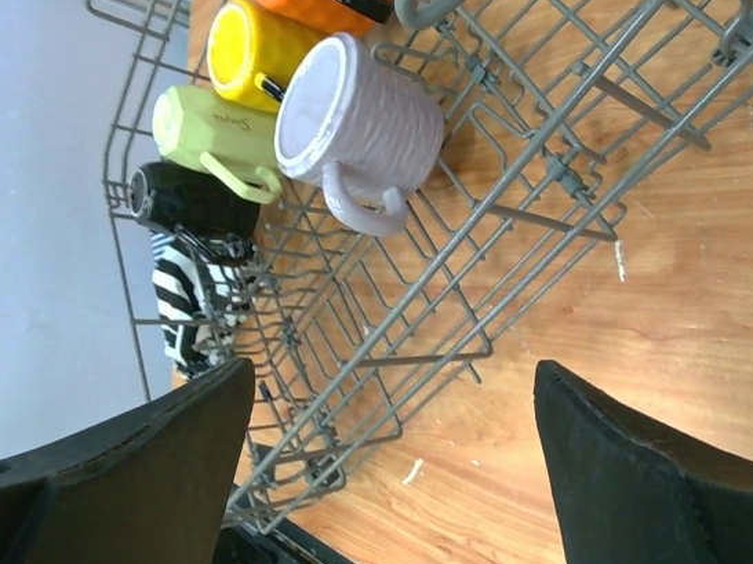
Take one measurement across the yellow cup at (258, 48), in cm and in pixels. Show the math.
True size ≈ 7.6 cm
Edge pixels: (235, 101), (274, 16)
Apparent size = √((274 - 235)² + (101 - 16)²) = 94 px
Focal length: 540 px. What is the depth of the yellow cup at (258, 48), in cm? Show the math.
Depth = focal length · true size / apparent size = 540 · 7.6 / 94 = 43.7 cm
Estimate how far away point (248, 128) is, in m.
0.504
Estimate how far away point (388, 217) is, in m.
0.360
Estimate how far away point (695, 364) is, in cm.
30.3
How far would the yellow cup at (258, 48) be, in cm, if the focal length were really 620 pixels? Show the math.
Depth = focal length · true size / apparent size = 620 · 7.6 / 94 = 50.1 cm
